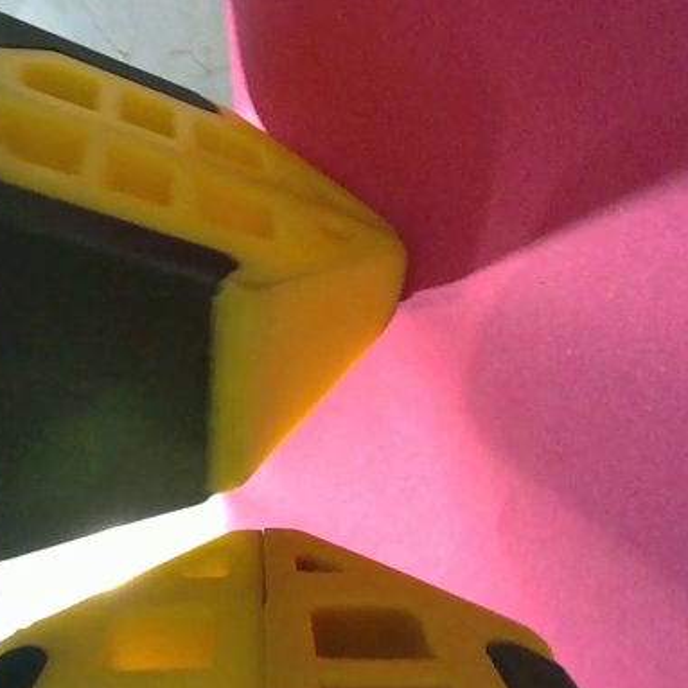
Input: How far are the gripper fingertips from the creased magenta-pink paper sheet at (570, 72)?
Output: From the fingertips, the distance to the creased magenta-pink paper sheet at (570, 72) comes to 72 millimetres.
